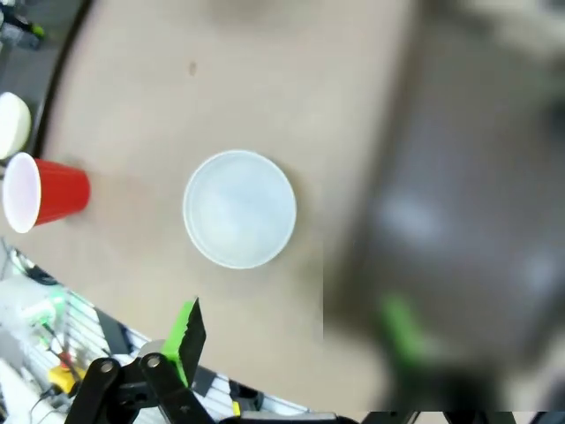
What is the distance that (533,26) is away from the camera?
0.25 metres

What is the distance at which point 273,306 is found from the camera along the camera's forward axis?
1.148 ft

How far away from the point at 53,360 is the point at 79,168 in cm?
61.2

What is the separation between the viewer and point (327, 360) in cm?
34.3

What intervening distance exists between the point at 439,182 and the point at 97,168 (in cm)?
42.8

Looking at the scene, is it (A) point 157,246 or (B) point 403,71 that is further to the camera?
(A) point 157,246

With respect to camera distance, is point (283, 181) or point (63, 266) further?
point (63, 266)

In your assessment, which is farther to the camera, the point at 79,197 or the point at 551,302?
the point at 79,197

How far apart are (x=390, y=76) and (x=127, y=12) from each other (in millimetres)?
381

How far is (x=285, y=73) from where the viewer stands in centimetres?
32.6

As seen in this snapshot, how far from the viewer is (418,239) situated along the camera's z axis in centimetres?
31.0

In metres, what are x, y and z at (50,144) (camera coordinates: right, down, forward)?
(-0.378, -0.119, 0.406)

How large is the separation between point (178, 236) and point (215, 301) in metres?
0.09

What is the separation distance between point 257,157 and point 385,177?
0.13 meters

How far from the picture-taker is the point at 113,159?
1.249ft

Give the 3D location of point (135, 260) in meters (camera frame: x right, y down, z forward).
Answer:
(-0.197, 0.054, 0.385)

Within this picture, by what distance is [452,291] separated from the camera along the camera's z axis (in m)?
0.31

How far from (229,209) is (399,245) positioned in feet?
0.61

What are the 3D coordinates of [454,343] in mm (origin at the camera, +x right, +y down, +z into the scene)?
(189, 140, 309)

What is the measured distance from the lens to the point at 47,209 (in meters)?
0.31

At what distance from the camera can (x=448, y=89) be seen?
0.950 ft
